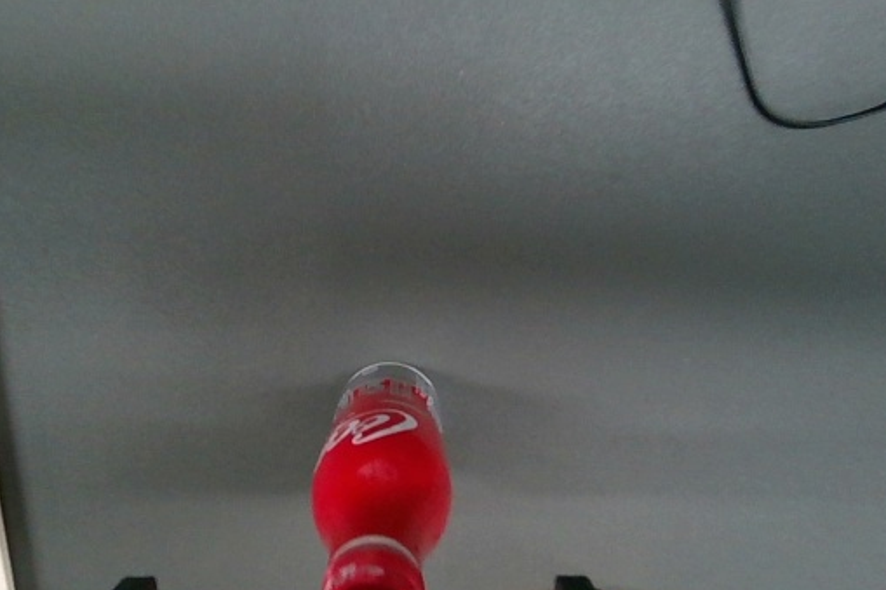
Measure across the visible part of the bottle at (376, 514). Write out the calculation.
True size ≈ 4.4 cm
Edge pixels: (314, 514), (448, 514)
Size in pixels = 448 - 314 = 134 px
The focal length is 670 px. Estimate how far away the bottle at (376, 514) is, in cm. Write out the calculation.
Depth = focal length * true size / size in pixels = 670 * 4.4 / 134 = 22.0 cm
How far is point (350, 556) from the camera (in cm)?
17.8
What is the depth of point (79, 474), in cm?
35.6
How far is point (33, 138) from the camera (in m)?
0.32
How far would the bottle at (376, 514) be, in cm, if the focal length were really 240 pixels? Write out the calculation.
Depth = focal length * true size / size in pixels = 240 * 4.4 / 134 = 7.9 cm
